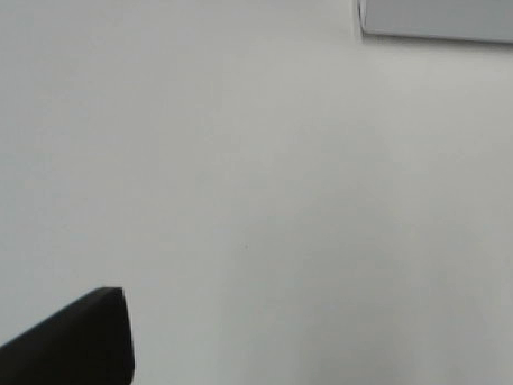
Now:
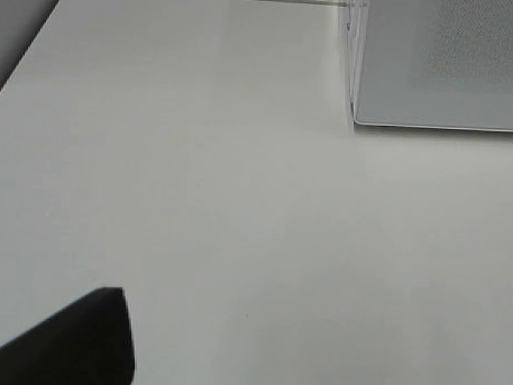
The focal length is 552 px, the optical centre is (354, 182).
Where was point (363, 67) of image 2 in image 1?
out of view
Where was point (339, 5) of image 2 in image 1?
out of view
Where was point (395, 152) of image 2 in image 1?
[406, 64]
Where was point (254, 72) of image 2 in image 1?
out of view
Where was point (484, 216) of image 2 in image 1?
[499, 136]
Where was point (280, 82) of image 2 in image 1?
out of view
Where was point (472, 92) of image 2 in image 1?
out of view
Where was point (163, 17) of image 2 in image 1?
out of view
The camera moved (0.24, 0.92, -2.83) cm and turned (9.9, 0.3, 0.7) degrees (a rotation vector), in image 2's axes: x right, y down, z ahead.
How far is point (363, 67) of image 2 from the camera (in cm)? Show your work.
In image 1: out of view, so can't triangulate
Depth by eye ≈ 44.2 cm
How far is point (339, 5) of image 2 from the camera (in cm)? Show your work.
In image 1: out of view, so can't triangulate
Depth by eye ≈ 66.1 cm
